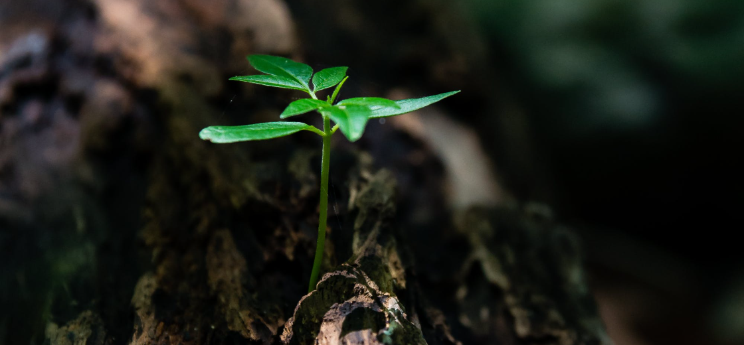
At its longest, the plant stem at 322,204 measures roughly 0.05 metres.
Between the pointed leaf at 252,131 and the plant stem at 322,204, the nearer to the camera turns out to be the pointed leaf.
